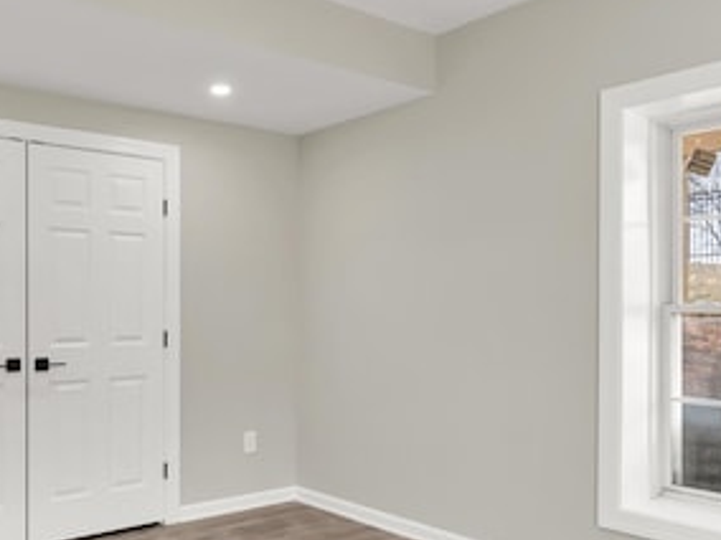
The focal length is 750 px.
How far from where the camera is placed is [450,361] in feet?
13.1

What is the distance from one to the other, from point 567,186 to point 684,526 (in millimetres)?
1521

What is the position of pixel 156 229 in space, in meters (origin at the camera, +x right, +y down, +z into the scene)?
(-1.21, -0.23, 4.35)

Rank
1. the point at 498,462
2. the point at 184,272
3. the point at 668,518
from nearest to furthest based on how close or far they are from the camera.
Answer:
the point at 668,518 < the point at 498,462 < the point at 184,272

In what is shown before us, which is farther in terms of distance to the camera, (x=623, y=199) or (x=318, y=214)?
(x=318, y=214)

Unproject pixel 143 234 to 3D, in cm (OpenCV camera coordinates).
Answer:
(-127, -20, 429)

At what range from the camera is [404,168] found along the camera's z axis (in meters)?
4.32

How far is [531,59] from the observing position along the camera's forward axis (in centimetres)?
368

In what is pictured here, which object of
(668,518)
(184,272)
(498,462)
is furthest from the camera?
(184,272)

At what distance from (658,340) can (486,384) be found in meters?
0.83

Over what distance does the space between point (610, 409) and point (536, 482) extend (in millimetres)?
549

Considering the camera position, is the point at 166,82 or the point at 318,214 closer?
the point at 166,82

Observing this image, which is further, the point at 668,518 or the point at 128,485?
the point at 128,485

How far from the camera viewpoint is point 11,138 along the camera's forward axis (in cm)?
382

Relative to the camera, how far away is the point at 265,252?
4.87 meters

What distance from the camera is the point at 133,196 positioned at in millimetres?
4262

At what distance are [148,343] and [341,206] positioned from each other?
1457mm

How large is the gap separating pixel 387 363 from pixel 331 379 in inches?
20.6

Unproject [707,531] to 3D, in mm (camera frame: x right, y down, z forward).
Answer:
(1345, 1030, 2992)

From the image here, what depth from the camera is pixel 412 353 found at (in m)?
4.22

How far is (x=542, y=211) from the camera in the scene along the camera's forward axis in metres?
3.61

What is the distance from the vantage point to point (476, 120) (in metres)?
3.93

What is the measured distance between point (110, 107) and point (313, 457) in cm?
249
